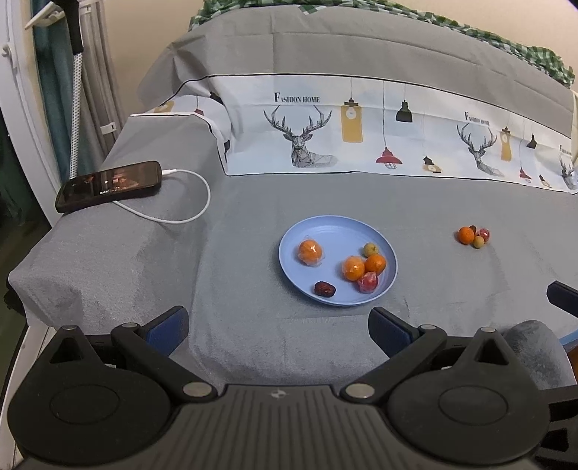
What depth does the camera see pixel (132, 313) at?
It's 23.7 centimeters away.
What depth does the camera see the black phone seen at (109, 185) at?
It's 32.0 centimeters away.
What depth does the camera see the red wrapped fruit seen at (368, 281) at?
It's 39.9 centimeters away.
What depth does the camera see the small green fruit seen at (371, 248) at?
It's 45.9 centimeters away.
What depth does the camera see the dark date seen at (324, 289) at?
It's 39.9 centimeters away.
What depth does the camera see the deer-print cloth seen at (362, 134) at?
It's 73.1 centimeters away.
